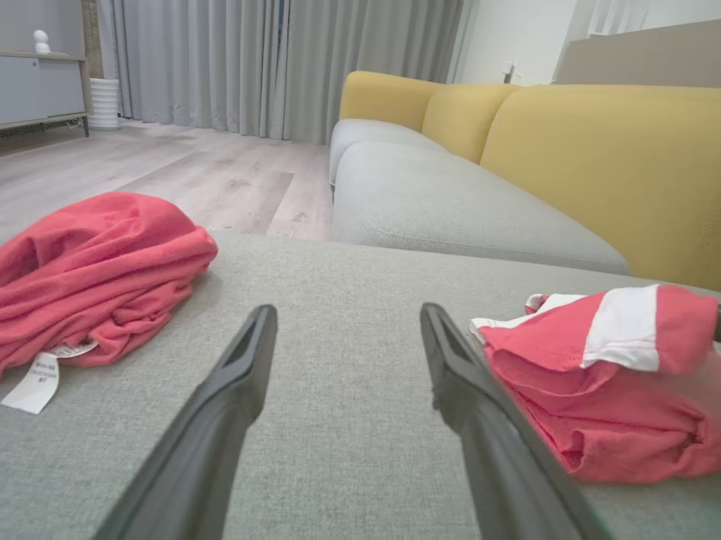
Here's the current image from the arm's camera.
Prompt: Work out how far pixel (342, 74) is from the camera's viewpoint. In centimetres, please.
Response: 339 cm

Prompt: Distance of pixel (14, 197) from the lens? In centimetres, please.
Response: 137 cm

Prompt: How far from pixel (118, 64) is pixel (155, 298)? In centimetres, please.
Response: 402 cm

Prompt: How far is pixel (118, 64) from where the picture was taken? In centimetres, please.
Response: 319 cm

